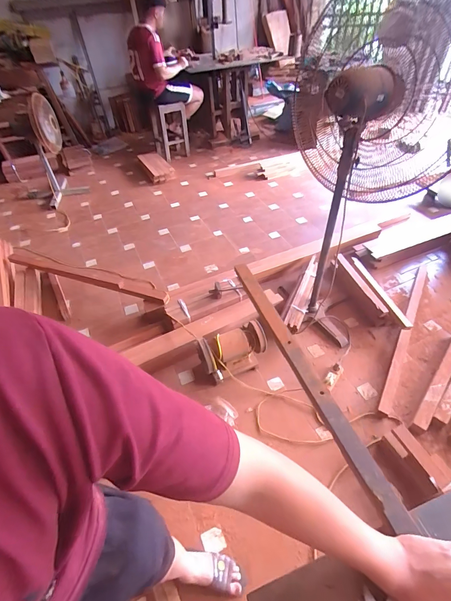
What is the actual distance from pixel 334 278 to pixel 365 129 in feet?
2.86

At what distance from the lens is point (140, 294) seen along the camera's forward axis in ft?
6.11

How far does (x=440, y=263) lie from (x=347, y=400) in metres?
1.39

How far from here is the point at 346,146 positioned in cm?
120.3

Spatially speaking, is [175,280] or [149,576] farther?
[175,280]

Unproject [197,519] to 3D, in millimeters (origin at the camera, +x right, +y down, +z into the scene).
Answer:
(-106, 820, 1161)

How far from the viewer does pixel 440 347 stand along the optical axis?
1.64 metres

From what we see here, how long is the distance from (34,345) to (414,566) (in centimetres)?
49.4

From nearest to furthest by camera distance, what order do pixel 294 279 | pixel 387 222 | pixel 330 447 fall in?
pixel 330 447, pixel 294 279, pixel 387 222

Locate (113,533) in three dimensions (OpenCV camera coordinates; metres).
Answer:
(-0.184, 0.381, 0.509)

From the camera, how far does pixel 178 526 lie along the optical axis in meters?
1.15

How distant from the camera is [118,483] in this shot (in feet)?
0.79

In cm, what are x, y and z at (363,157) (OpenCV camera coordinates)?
(57.3, -59.3, 128.5)

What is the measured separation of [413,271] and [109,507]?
7.303ft

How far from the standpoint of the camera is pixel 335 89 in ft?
3.50

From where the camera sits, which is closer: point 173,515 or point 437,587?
point 437,587

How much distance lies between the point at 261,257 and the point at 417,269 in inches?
41.64

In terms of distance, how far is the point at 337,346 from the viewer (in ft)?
5.47

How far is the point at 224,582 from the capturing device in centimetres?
101.5

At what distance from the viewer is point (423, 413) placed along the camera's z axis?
136.6cm

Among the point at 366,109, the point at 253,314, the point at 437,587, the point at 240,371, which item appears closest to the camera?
the point at 437,587

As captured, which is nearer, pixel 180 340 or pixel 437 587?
pixel 437 587
